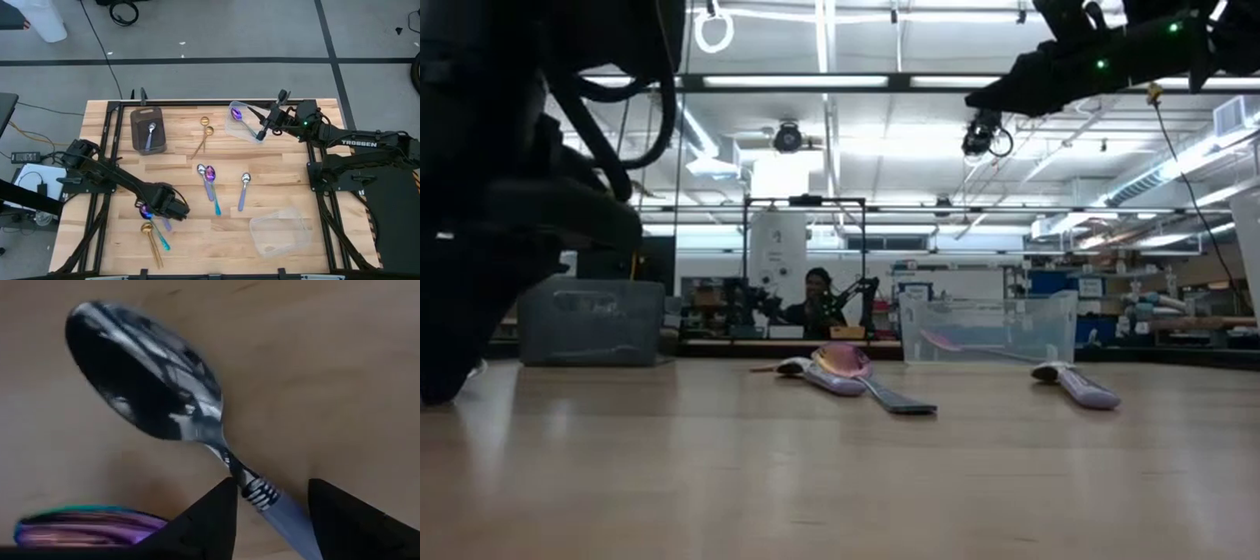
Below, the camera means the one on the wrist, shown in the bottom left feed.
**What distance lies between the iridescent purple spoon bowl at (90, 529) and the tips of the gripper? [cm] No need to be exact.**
8

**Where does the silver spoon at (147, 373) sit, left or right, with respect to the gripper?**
left

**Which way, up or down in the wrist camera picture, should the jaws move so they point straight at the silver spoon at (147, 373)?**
up

